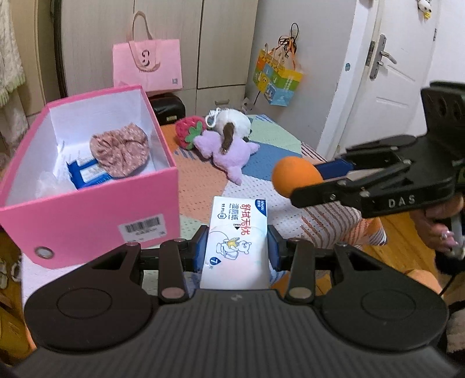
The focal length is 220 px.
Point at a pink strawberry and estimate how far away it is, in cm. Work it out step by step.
Pixel: (187, 132)
Opposite edges: (176, 136), (207, 129)
Size in the image = sqrt((207 - 176)^2 + (136 - 129)^2) = 32 px
Actual size: about 6.0 cm
Depth = focal length * actual size / size in the image = 220 * 6.0 / 32 = 41.2 cm
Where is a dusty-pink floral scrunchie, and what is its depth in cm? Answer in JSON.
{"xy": [119, 148], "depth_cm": 30.4}
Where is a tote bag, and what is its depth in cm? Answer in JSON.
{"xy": [148, 65], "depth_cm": 81.2}
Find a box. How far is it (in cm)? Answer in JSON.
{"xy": [96, 209], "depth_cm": 16.4}
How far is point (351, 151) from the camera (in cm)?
21.5
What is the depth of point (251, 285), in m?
0.117
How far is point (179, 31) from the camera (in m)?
0.870
